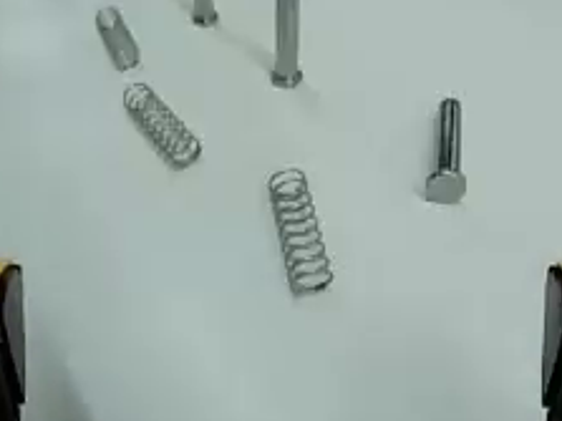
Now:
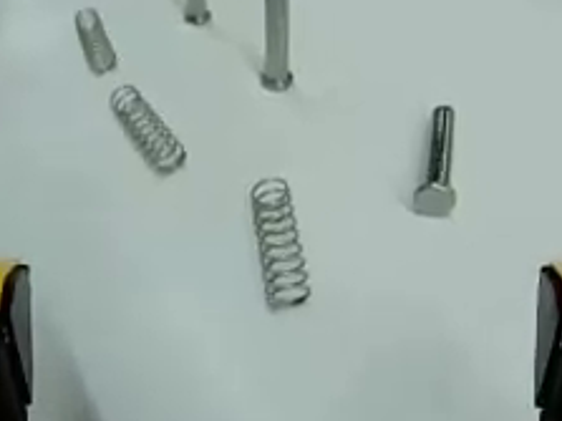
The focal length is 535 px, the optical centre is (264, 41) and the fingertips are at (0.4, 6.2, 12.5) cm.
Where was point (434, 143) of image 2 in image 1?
[443, 134]
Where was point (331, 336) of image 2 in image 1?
[341, 329]
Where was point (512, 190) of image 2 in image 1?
[519, 180]
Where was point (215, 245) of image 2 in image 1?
[228, 238]
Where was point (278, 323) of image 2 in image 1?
[292, 314]
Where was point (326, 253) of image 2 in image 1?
[343, 242]
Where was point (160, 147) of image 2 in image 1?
[174, 142]
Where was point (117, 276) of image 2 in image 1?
[134, 268]
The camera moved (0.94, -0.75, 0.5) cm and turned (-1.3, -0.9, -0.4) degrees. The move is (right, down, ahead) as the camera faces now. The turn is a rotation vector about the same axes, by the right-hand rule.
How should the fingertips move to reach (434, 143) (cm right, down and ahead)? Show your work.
In image 1: (443, 134)
Lens distortion: small
Corrected for the turn = (443, 134) rotated by (1.3, 0.9, 0.4) degrees = (451, 123)
Disparity in y = 123 - 143 = -20 px
Pixels from centre = 123 - 41 = 82 px
Depth = (focal length × move down - pixels from centre × move ahead) / disparity = (535 × (-0.75) - 82 × 0.5) / (-20) = (-401.25 - 41) / (-20) = -442.25 / (-20) = 22.1 cm
Right of the camera ≈ 7.4 cm
Down from the camera ≈ 4.4 cm
From the fingertips = (right, down, depth) - fingertips = (7.4, 4.4, 22.1) - (0.4, 6.2, 12.5) = (7.0, -1.8, 9.6) cm
Would the fingertips close on that exact spot? no
